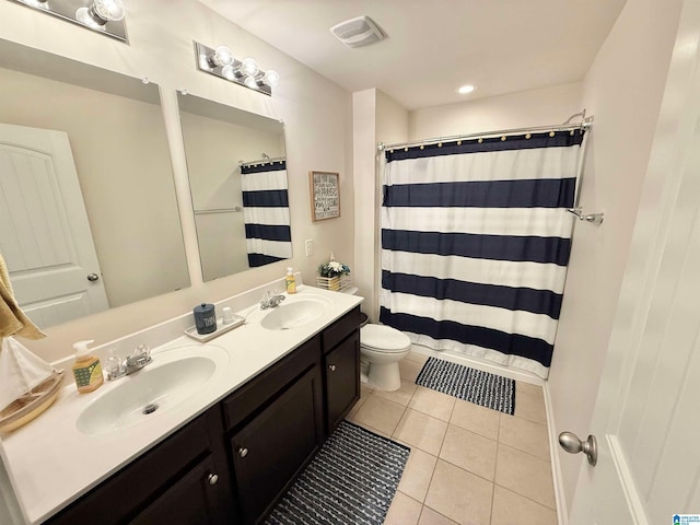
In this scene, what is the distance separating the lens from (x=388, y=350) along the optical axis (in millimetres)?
1992

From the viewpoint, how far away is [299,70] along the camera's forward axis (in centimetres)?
186

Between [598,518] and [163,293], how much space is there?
159 cm

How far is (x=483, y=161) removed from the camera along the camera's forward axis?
2.10 meters

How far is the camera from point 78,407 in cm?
91

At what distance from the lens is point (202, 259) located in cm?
142

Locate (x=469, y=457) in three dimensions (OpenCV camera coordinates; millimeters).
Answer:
(700, 1141, 1613)

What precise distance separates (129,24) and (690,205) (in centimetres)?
175

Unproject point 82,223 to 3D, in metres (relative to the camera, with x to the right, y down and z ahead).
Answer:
(-0.98, -0.14, 1.01)

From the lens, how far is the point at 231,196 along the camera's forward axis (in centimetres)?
154

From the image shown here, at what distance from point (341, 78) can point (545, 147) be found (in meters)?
1.54

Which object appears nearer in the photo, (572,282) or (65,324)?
(65,324)

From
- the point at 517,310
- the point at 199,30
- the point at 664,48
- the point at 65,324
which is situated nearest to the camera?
the point at 664,48

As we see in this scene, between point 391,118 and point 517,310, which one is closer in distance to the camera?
point 517,310

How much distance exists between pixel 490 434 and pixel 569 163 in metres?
1.84

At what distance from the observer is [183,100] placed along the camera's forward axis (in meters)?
1.28

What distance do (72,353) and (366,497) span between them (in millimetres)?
1463

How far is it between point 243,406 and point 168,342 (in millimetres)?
524

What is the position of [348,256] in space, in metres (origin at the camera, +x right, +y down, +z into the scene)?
(-0.02, -0.06, 2.60)

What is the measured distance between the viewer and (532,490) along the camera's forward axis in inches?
56.4

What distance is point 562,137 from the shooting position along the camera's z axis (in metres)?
1.82

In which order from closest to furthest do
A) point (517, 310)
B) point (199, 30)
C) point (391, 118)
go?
point (199, 30) → point (517, 310) → point (391, 118)

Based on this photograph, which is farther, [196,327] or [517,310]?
[517,310]
